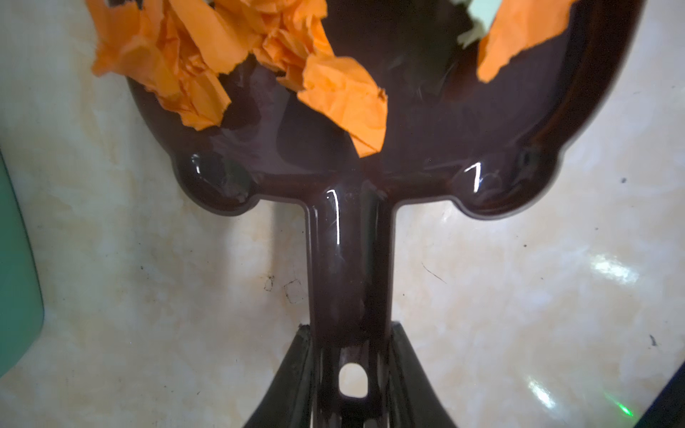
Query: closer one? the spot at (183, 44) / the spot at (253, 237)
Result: The spot at (183, 44).
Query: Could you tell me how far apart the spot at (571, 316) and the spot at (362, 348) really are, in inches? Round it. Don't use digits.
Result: Five inches.
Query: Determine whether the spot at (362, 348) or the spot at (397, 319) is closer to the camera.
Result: The spot at (362, 348).
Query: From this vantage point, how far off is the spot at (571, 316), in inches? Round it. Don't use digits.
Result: Five inches.
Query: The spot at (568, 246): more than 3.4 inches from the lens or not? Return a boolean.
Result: True
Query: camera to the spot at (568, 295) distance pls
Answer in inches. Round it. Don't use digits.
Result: Five inches.
